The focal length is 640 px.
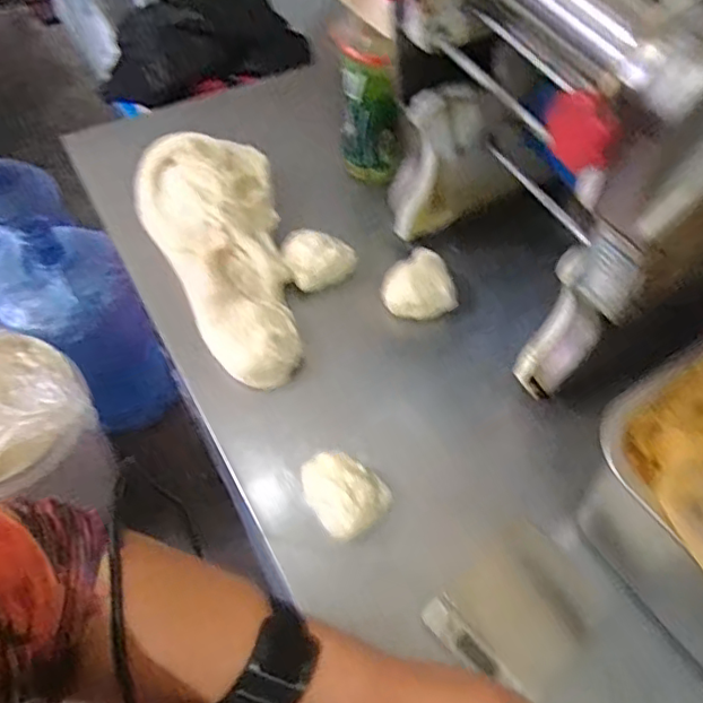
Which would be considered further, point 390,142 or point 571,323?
point 390,142

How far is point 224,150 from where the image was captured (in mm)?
727

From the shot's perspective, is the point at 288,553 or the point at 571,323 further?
the point at 288,553

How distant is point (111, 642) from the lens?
323 mm

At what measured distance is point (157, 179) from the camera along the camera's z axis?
72.0cm

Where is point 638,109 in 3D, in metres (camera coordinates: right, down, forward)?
(0.164, -0.138, 0.371)

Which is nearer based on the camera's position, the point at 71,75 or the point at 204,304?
the point at 204,304

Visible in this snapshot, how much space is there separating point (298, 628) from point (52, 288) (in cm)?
104.4

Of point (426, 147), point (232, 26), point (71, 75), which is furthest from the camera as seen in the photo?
point (71, 75)

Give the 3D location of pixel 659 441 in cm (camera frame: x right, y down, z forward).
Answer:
(22.1, 6.4, 44.7)

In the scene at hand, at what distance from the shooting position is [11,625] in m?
0.262

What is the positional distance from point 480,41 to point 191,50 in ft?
2.623

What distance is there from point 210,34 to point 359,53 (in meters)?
0.647

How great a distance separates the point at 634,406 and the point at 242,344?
0.364 meters

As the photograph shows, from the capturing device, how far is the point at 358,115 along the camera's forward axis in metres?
0.747

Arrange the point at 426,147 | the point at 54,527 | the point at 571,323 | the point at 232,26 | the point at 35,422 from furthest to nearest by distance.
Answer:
the point at 232,26 → the point at 35,422 → the point at 426,147 → the point at 571,323 → the point at 54,527

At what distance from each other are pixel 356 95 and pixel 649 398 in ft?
1.523

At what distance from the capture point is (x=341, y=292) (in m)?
0.784

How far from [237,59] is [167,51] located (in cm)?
12.1

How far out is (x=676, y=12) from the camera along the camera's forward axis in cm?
34.2

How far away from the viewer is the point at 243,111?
2.814 feet

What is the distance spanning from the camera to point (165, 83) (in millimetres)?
1264

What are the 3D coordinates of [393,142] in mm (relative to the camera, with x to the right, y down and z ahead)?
(50, -241, 767)
